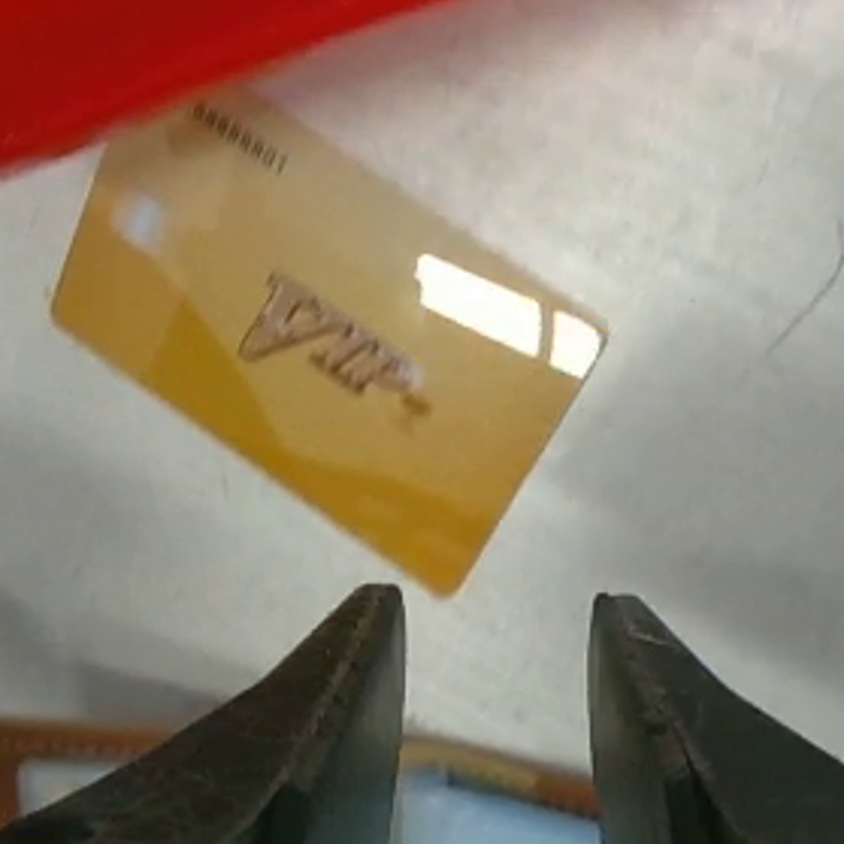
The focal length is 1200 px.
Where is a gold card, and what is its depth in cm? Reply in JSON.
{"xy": [258, 276], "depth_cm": 18.8}
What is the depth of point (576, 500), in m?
0.181
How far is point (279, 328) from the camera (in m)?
0.190
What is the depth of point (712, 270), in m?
0.163
